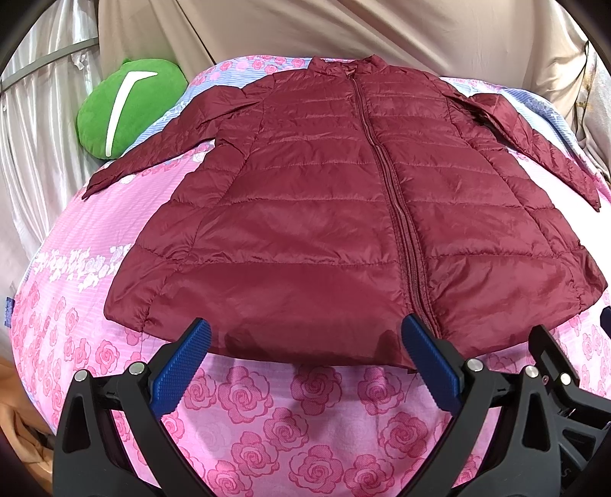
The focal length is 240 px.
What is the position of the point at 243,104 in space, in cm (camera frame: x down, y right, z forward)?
(-31.2, -13.4, 42.7)

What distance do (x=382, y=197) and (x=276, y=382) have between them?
0.20 meters

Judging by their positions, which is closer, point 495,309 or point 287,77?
point 495,309

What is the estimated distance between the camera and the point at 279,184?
10.08 inches

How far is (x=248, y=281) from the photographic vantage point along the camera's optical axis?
0.17 meters

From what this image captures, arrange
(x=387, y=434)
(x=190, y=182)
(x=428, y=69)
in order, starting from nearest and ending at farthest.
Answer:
1. (x=387, y=434)
2. (x=190, y=182)
3. (x=428, y=69)

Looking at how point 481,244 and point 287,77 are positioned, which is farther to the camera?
point 287,77

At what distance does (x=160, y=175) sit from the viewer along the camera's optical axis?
0.36 metres

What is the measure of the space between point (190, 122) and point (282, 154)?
29.3 cm

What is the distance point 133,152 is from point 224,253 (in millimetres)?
512

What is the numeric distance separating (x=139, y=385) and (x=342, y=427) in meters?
0.13

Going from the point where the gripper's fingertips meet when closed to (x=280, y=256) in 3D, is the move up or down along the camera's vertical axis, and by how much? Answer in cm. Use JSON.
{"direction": "up", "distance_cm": 2.9}

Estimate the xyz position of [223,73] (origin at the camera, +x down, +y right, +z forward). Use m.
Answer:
(-0.483, -0.226, 0.486)

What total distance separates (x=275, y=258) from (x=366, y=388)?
0.12m

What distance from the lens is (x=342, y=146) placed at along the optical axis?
293 millimetres

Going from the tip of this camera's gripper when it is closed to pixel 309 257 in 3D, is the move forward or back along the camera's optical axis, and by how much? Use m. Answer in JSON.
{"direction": "forward", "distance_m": 0.058}

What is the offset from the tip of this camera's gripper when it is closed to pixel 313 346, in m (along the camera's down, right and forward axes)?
(0.025, 0.005, 0.005)

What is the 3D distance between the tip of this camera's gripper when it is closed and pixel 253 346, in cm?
4.4

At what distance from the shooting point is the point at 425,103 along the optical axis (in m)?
0.38

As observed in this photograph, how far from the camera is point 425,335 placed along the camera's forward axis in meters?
0.09

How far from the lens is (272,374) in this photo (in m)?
0.15

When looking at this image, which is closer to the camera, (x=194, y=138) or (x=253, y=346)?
(x=253, y=346)

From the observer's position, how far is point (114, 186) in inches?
15.06

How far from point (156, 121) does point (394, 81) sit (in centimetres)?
62.8

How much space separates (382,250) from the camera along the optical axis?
18.3 centimetres

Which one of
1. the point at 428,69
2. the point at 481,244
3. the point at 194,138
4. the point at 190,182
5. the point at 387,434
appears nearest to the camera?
the point at 387,434

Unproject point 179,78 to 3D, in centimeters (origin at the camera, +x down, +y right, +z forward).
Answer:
(-53.0, -39.1, 50.8)
